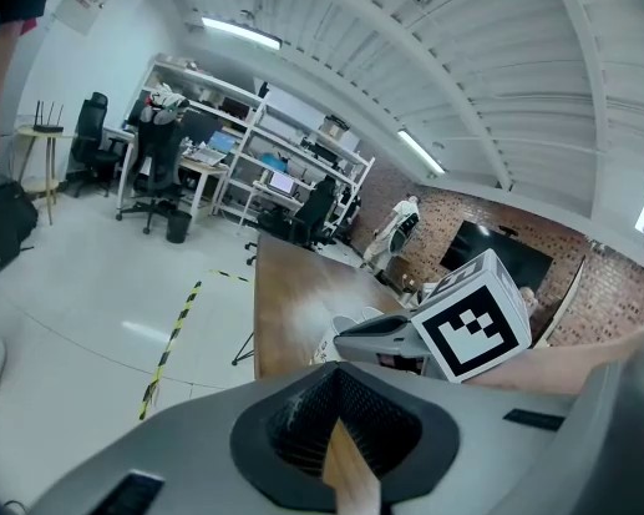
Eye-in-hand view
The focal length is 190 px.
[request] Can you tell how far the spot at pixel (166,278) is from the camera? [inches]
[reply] 46.1
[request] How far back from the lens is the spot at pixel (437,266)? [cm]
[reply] 313.1
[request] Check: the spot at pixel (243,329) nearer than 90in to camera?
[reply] Yes.
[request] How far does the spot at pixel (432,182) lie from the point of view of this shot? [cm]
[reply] 385.4
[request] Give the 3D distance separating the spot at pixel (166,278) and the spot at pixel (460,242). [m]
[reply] 3.125
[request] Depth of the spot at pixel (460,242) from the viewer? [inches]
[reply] 83.1
